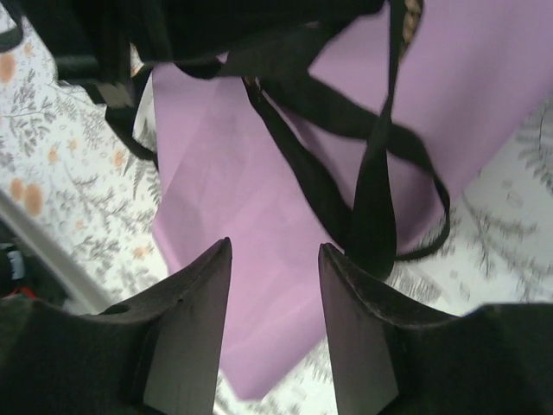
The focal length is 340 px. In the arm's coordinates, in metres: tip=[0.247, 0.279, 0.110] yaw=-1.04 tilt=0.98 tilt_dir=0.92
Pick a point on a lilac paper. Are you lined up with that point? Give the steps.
Lilac paper: at (477, 69)
Going straight down, the gripper lands at: (343, 235)
Offset right in the picture: about 0.079 m
Offset up in the picture: about 0.089 m
Picture right, in the arm's axes = (cos(yaw), sin(yaw)) = (cos(-1.04), sin(-1.04)) = (0.506, -0.862)
Picture up, in the arm's axes = (-sin(yaw), cos(yaw)) = (0.862, 0.506)
Move = offset right * picture right + offset up * picture up = 0.079 * (0.506, -0.862) + 0.089 * (0.862, 0.506) = (0.117, -0.023) m
Goal = tip + move = (0.247, 0.279) + (0.117, -0.023) = (0.364, 0.256) m
Distance to move = sqrt(0.117^2 + (-0.023)^2) = 0.119 m
Lined up (within 0.02 m)? 0.119 >= 0.02, so no
